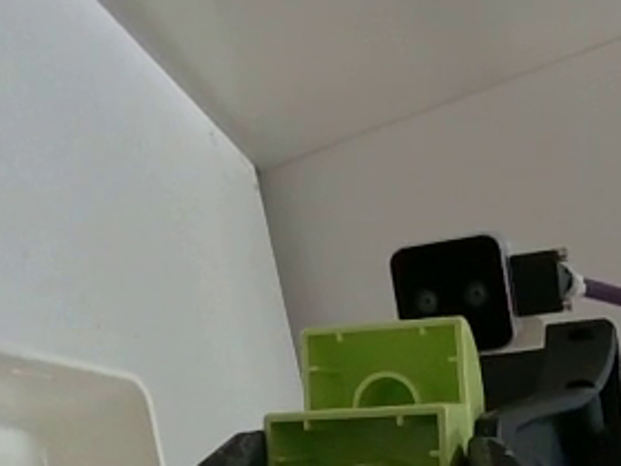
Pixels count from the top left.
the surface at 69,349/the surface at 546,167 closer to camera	The surface at 69,349
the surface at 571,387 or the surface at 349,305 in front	The surface at 571,387
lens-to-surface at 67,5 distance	26.8 inches
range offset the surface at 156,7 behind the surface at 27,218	10.3 inches
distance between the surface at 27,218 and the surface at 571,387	14.8 inches
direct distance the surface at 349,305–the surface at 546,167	10.1 inches
